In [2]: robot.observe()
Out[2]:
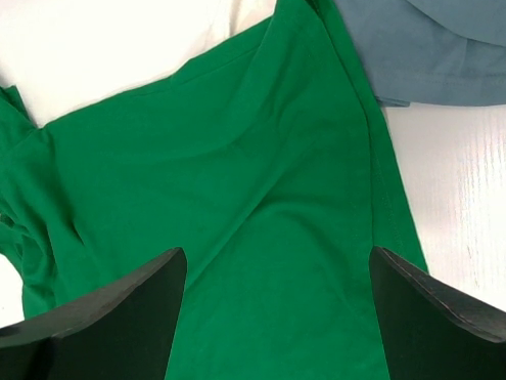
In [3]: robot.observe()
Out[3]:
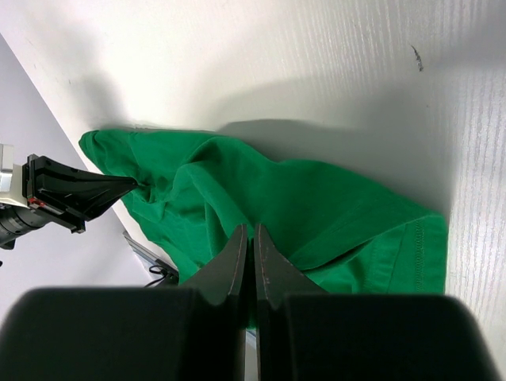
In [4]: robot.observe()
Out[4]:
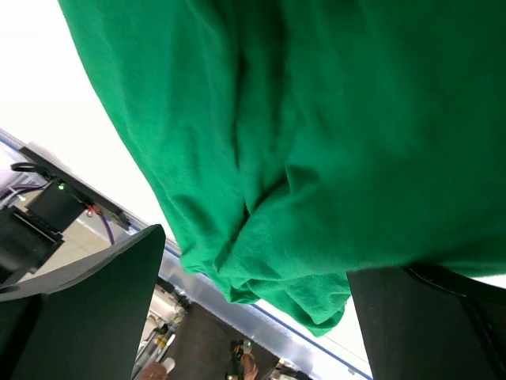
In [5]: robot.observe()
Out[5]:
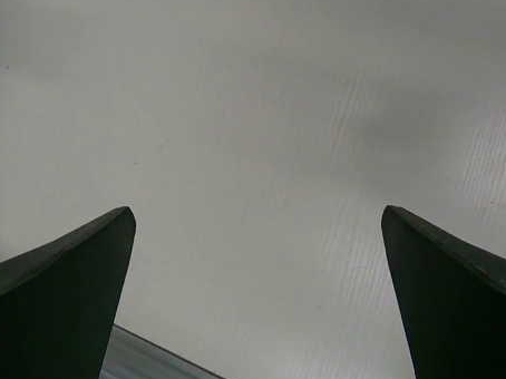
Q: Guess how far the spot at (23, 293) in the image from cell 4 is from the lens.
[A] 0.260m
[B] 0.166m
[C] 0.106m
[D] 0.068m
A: D
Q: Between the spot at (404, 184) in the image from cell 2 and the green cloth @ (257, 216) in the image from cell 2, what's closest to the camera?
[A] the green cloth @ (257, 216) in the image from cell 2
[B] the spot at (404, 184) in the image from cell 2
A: B
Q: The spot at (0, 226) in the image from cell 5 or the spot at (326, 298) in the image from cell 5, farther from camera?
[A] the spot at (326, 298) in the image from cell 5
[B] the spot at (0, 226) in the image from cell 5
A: B
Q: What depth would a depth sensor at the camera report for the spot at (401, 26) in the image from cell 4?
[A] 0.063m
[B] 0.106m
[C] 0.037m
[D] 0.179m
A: A
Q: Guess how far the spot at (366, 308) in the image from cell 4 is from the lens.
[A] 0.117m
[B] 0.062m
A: A
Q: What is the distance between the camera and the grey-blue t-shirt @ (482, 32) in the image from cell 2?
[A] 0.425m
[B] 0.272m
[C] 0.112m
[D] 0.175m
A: B
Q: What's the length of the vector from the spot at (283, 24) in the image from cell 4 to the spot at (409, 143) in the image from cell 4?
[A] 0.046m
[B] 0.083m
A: A
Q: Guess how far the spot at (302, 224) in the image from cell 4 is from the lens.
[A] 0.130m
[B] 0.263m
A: A
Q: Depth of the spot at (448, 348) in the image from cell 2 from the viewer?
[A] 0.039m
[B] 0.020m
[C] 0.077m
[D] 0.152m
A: C
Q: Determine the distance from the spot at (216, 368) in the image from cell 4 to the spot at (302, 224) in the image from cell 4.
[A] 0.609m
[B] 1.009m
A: B
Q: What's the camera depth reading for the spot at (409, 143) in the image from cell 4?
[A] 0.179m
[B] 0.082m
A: B
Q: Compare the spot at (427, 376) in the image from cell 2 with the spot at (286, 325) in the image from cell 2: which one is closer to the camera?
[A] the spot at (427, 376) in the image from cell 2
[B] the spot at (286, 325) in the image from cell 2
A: A
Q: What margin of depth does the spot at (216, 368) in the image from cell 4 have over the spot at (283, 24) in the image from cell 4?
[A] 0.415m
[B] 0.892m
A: B
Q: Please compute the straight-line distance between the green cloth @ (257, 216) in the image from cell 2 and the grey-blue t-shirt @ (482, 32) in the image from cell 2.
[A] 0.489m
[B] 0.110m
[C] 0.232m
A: C
